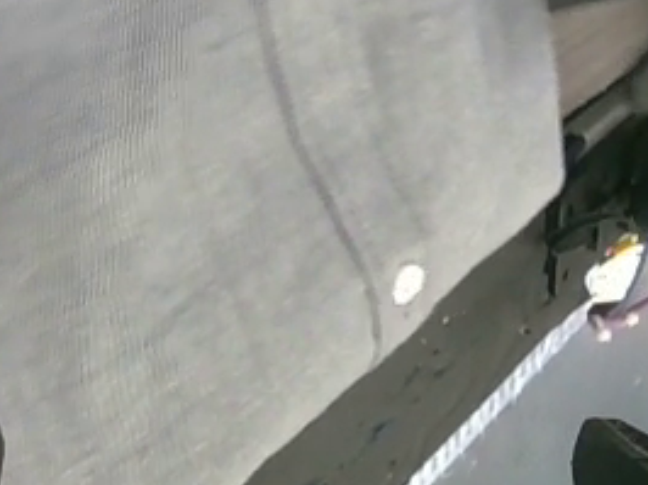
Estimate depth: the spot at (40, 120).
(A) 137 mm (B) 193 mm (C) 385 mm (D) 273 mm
B
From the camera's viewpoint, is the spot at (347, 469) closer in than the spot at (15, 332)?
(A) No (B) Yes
A
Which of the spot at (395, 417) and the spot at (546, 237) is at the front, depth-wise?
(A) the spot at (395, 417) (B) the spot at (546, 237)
A
